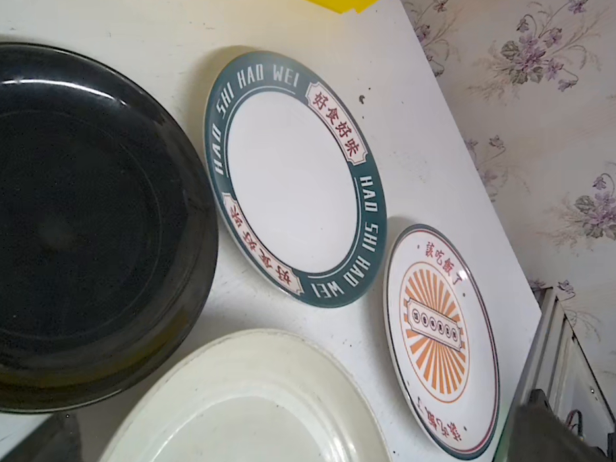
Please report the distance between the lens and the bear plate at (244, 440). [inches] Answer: The bear plate at (244, 440) sits about 9.6 inches away.
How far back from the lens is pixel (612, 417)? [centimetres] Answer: Looks like 72.2 centimetres.
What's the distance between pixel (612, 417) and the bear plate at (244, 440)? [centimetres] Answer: Somewhere around 71.1 centimetres.
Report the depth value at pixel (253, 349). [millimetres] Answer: About 238 millimetres.
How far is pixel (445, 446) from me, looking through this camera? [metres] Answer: 0.355 metres, roughly.
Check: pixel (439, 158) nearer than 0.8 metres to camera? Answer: yes
